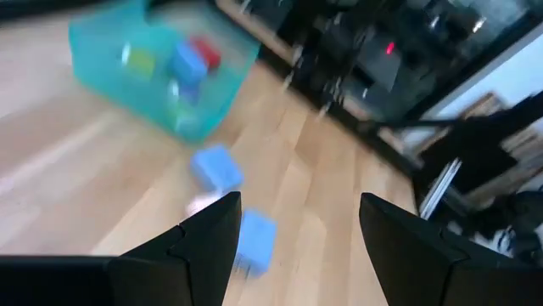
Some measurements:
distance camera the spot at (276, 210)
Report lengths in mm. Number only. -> 379
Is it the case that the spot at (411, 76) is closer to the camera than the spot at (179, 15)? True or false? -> False
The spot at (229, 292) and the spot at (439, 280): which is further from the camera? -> spot at (229, 292)
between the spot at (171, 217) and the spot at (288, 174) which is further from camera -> spot at (288, 174)
